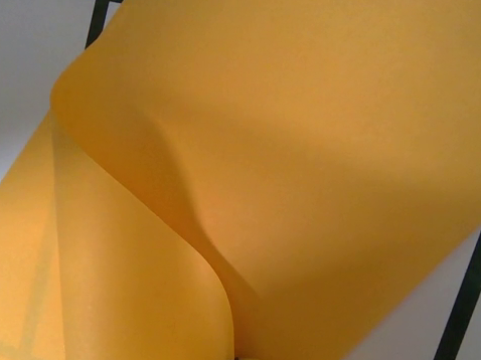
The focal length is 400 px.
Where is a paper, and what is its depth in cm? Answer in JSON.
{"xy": [283, 154], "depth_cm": 8.8}
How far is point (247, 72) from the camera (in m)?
0.089
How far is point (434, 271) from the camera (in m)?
0.083
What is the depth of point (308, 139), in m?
0.087
